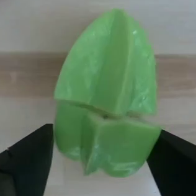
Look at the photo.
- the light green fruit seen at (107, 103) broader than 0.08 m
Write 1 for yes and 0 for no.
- 0
